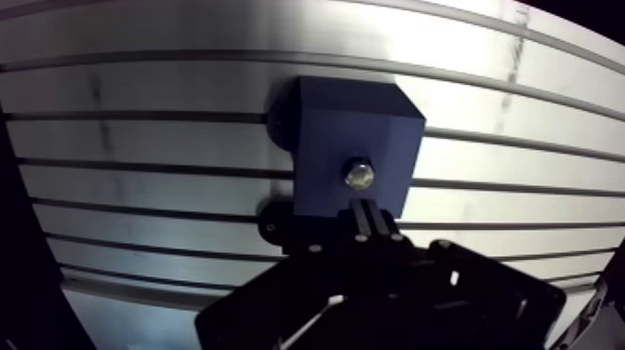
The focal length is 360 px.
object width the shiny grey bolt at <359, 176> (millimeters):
17
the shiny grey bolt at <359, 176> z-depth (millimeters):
212
